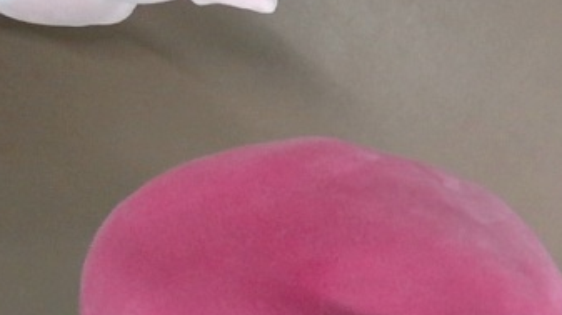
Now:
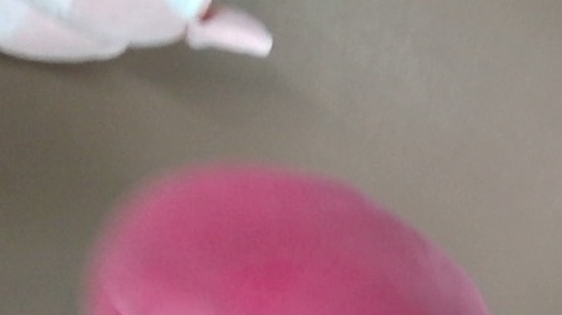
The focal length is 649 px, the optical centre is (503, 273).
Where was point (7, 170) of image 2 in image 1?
[13, 141]
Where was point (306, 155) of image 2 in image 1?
[313, 127]
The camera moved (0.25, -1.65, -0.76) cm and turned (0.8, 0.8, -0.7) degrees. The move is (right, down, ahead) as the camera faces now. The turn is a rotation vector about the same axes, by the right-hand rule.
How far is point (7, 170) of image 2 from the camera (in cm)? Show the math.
Match in image 1: (13, 141)
Lens distortion: too large to triangulate
Depth ~ 42.3 cm
